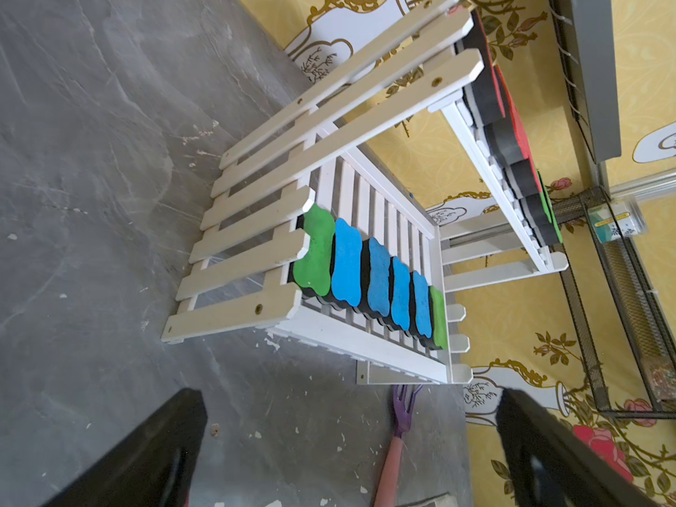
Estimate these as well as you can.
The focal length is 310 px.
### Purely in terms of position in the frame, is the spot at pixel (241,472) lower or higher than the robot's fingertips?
Lower

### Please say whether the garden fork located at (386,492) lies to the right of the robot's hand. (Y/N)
Y

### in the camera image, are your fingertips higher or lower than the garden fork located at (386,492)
Higher

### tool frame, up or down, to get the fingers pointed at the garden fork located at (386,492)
Down

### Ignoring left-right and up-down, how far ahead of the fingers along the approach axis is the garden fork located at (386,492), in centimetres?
About 16.9 centimetres

